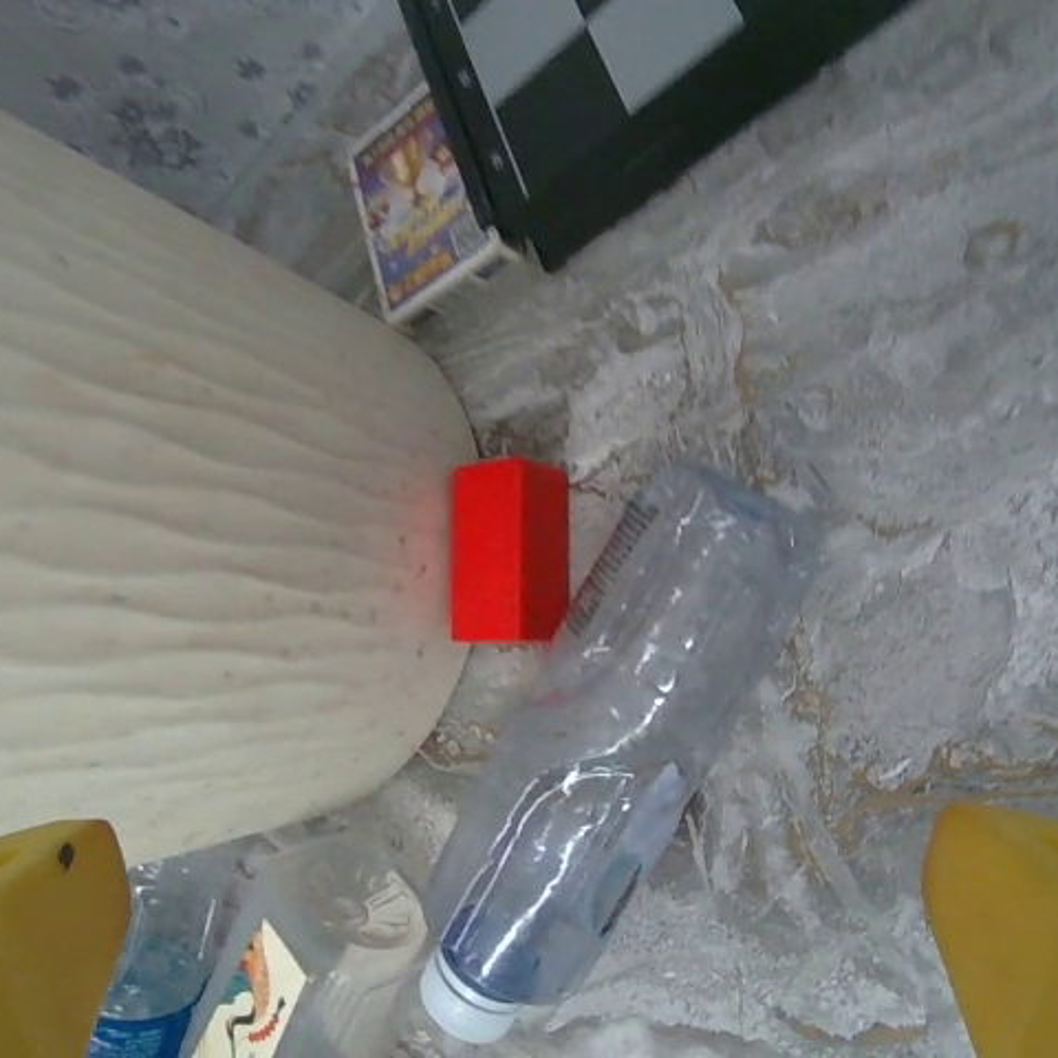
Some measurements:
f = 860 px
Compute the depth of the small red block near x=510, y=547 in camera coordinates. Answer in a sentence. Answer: From where the picture was taken, the small red block near x=510, y=547 is about 278 mm away.
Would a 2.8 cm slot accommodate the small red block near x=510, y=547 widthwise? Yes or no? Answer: No
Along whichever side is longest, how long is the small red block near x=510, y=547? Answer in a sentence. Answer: In the real world, the longest dimension of the small red block near x=510, y=547 is about 60 mm.
